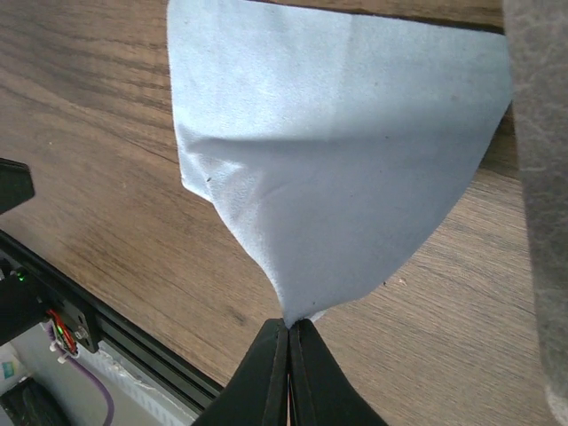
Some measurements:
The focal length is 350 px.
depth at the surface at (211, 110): 16.4 cm
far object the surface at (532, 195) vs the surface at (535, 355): The surface at (535, 355)
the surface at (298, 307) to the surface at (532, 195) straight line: 6.2 cm
